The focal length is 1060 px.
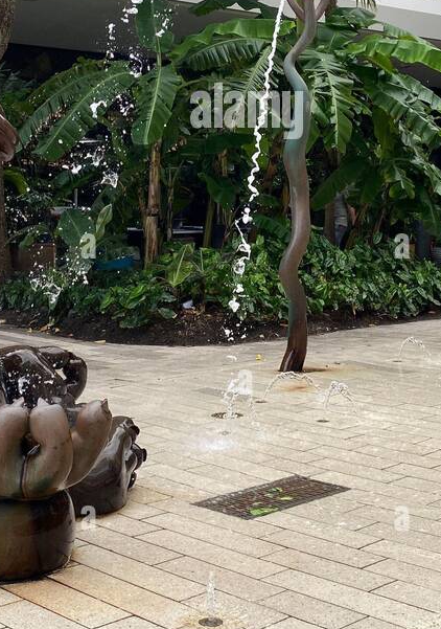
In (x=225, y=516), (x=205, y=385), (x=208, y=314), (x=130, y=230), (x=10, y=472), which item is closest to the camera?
(x=10, y=472)

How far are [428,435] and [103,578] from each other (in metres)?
2.97

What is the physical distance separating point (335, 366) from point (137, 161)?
392 cm

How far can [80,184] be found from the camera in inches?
493

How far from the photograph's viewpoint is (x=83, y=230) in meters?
11.9

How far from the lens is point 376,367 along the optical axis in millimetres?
9042

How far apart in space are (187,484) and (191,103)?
22.8ft

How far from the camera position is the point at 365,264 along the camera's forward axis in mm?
12601

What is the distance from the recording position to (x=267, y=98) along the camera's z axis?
11.3 meters

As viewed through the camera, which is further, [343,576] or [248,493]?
[248,493]

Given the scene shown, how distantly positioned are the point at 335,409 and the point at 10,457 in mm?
4061

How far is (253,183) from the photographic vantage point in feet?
40.6

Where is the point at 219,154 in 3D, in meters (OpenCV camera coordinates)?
(-0.01, -1.85, 12.20)

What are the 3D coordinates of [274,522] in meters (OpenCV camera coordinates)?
(0.23, 0.86, 4.65)

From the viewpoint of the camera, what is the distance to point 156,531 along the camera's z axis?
453 centimetres

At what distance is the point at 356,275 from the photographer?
40.8ft

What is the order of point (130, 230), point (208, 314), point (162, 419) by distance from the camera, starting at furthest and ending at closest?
point (130, 230) > point (208, 314) > point (162, 419)

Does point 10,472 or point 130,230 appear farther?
point 130,230

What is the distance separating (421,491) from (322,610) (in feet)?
5.41

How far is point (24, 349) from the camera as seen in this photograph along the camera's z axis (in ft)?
15.9

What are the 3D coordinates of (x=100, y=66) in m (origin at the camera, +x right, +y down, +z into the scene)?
(-1.44, -2.95, 12.49)

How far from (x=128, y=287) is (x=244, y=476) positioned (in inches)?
243

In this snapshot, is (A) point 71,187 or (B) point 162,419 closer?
(B) point 162,419
